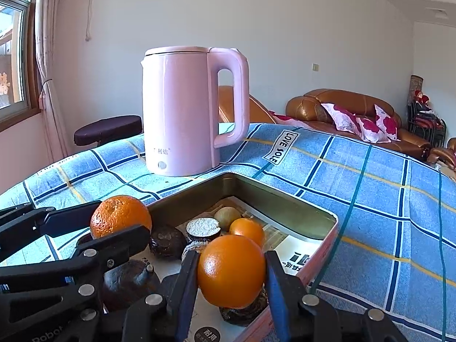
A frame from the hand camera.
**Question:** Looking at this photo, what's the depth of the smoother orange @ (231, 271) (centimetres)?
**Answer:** Close to 10.2 centimetres.

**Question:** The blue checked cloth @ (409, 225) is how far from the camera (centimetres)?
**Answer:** It's 23.1 centimetres away.

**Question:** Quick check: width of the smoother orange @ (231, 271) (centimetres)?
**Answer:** 3.4 centimetres

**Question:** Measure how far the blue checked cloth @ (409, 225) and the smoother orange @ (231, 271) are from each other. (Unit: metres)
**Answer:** About 0.276 metres.

